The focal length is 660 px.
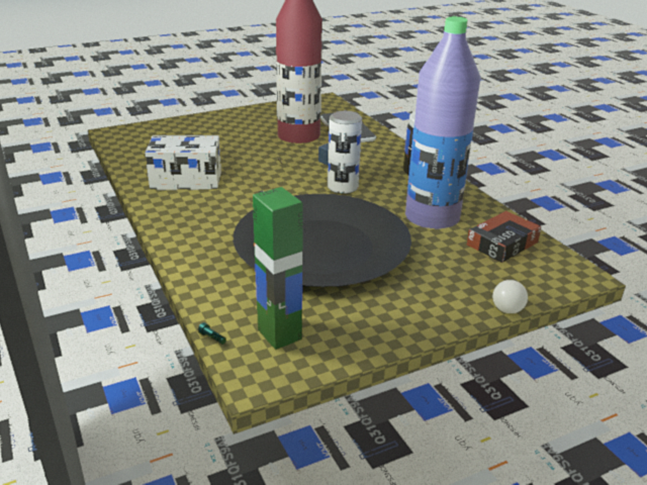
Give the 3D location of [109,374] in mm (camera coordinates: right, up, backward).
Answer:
(-630, -388, -1933)

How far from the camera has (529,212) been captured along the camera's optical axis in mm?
2827

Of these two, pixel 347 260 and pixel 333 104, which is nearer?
pixel 347 260

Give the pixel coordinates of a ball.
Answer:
(510, 296)

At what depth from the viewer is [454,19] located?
3.028ft

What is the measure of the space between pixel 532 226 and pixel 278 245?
460 mm

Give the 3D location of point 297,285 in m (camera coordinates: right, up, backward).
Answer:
(-0.030, -0.050, -0.766)

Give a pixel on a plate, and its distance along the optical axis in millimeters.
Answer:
(339, 239), 1008 millimeters

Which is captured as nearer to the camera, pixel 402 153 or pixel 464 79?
pixel 464 79

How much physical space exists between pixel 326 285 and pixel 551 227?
6.788 feet

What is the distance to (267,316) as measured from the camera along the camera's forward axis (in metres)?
0.79

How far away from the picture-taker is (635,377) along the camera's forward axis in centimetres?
198.1

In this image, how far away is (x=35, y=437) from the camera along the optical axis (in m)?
0.59

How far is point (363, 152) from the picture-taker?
129.8 cm

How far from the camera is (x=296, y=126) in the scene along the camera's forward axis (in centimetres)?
131.0

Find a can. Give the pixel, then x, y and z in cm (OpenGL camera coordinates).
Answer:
[344,152], at (3.4, 15.0, -109.8)

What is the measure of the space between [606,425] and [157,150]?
1417mm

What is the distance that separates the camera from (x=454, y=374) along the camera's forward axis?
77.63 inches

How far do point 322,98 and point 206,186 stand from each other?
1.693 ft

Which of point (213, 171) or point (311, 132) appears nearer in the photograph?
point (213, 171)

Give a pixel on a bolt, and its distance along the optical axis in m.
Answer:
(210, 332), 0.802 m
